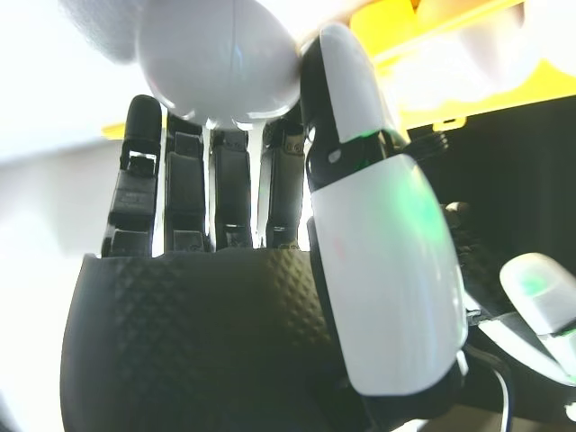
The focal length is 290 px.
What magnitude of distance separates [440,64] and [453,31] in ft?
0.05

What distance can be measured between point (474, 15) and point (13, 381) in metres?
0.51

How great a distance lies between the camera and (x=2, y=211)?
290 millimetres

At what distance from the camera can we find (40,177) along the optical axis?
0.30 metres

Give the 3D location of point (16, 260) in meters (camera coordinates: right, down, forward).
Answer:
(-0.303, 0.040, 0.300)

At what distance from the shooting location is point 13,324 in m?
0.30

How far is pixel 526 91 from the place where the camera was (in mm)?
210

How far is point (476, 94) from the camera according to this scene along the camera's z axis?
0.13m

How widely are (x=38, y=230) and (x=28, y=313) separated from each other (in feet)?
0.31

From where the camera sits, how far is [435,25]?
0.386 ft

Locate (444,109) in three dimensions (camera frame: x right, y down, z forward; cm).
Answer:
(13.9, -10.4, 25.3)

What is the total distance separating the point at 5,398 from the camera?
0.998 ft

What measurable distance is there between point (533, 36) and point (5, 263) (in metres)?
0.47

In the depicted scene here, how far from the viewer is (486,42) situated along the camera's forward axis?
4.62 inches

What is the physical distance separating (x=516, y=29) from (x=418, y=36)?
3.9cm

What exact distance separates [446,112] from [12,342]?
20.35 inches

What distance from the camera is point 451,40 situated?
12.2 cm

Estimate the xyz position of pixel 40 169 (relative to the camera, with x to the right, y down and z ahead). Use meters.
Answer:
(-0.276, -0.060, 0.301)
